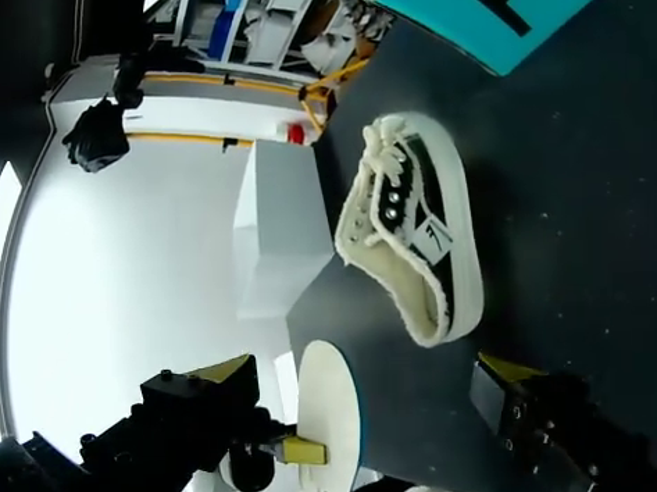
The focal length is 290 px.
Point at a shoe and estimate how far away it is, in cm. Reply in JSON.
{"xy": [414, 225], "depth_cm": 25.3}
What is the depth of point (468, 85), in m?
0.268
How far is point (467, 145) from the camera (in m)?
0.277
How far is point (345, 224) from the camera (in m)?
0.302
